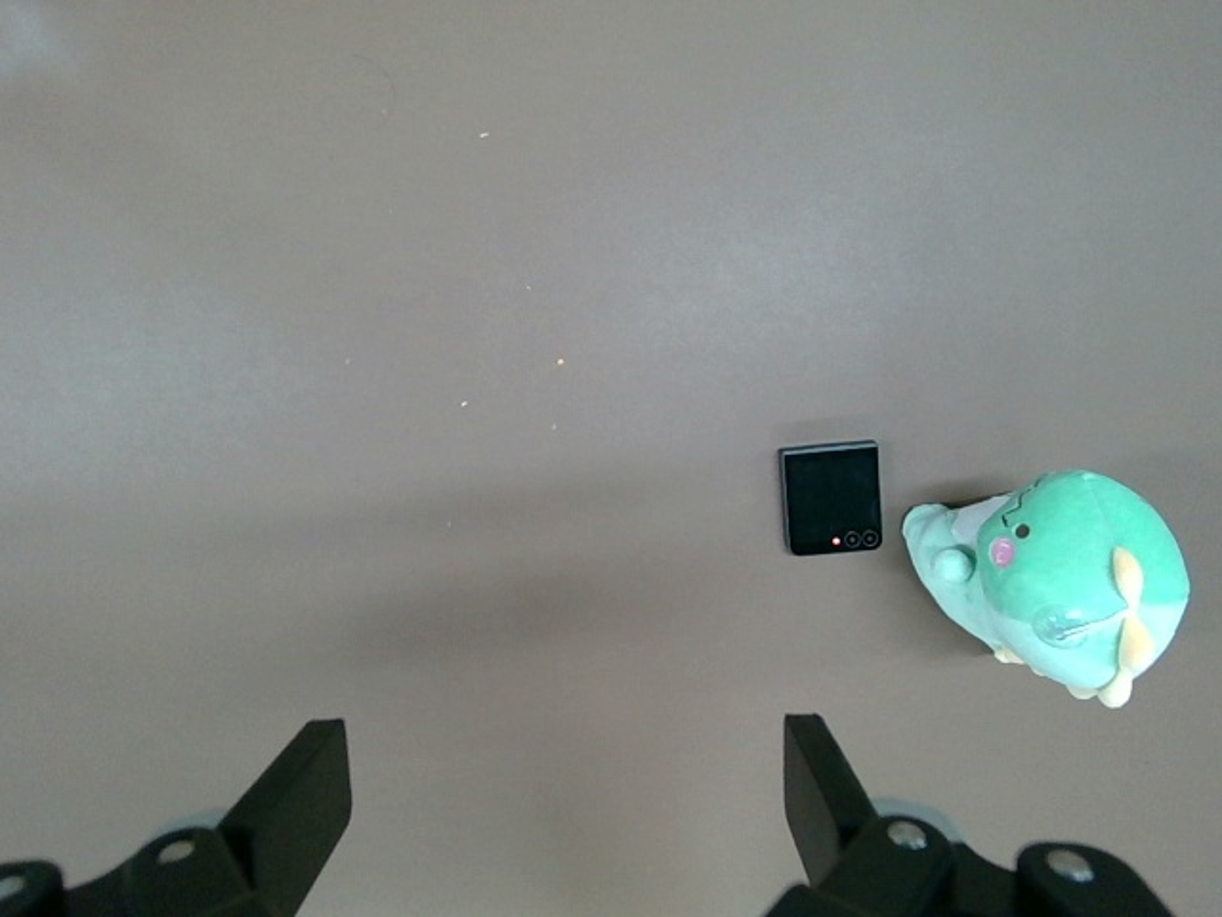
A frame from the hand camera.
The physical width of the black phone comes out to 7.3 cm.
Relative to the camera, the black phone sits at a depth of 56.1 cm.
